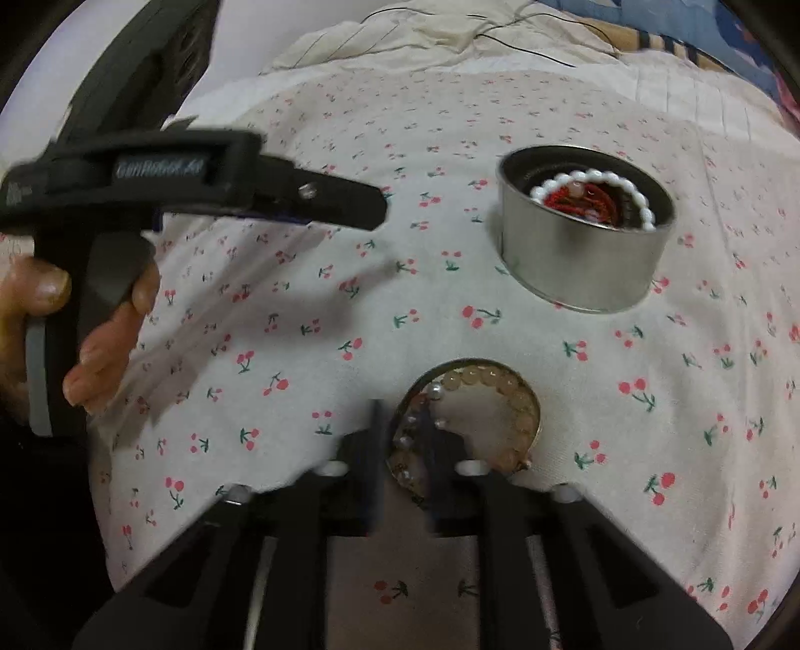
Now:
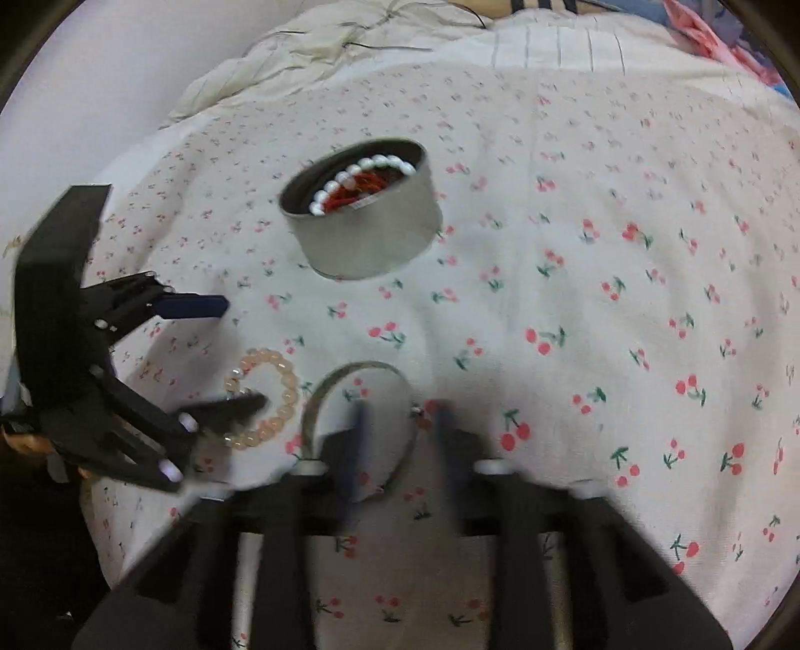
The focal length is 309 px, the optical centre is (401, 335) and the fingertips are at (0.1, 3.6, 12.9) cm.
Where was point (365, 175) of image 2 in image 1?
[593, 188]
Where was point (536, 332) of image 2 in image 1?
[748, 420]
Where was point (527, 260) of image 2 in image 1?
[746, 346]
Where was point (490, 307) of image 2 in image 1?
[726, 385]
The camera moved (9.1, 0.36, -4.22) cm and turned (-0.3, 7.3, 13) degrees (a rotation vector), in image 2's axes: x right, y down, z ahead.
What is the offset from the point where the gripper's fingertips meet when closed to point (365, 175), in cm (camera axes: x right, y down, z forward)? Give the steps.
Same point in image 1: (593, 188)
Lens distortion: too large to triangulate
Depth ≈ 18.3 cm
Right of the camera ≈ -2.4 cm
Down from the camera ≈ -10.6 cm
Offset = (right, down, depth) - fingertips = (-2.4, -10.6, 18.3) - (0.1, 3.6, 12.9) = (-2.5, -14.2, 5.4) cm
If I closed now, would that point be between the fingertips? no
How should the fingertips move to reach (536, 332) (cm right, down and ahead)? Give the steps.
Same point in image 1: (748, 420)
Lens distortion: too large to triangulate
Depth ≈ 12.2 cm
Right of the camera ≈ 5.7 cm
Down from the camera ≈ -0.1 cm
Offset = (right, down, depth) - fingertips = (5.7, -0.1, 12.2) - (0.1, 3.6, 12.9) = (5.6, -3.7, -0.7) cm
If I closed now, would that point be between the fingertips? no
